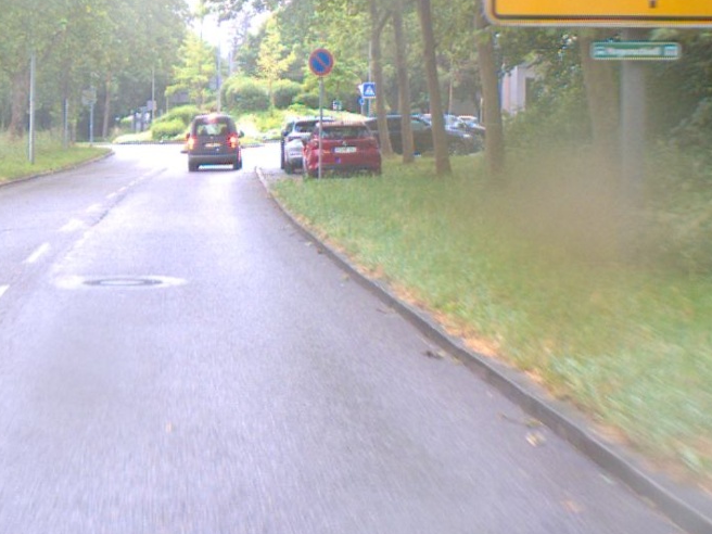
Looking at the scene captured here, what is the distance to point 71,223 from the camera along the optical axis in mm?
26676

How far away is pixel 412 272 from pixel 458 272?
45 cm

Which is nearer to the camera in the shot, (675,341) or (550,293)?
(675,341)

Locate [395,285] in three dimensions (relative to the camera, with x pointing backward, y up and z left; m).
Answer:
(-15.44, -0.16, -0.34)

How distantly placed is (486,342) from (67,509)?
5016 millimetres

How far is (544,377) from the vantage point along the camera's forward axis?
10.1 metres

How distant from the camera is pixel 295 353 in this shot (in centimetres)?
1198

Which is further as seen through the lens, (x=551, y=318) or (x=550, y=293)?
(x=550, y=293)

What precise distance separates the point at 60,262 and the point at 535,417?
422 inches

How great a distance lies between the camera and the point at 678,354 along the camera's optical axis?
9.69 meters

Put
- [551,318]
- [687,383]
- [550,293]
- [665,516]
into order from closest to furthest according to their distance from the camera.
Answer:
[665,516] < [687,383] < [551,318] < [550,293]

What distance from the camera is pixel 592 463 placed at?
26.8 ft

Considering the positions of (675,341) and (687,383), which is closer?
(687,383)

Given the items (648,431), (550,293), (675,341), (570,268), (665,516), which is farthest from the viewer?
(570,268)

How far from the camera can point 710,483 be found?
7.36m

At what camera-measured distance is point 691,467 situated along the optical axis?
7562 millimetres

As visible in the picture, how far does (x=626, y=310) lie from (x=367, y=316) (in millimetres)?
2950

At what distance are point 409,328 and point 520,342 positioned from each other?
229 cm

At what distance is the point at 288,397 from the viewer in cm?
1006

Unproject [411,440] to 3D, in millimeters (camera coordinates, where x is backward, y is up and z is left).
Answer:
(-8690, -801, -264)

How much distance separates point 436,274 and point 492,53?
6.17 ft

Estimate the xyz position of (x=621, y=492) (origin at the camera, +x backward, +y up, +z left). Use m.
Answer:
(-7.56, -0.89, -1.10)

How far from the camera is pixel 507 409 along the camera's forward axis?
955 centimetres
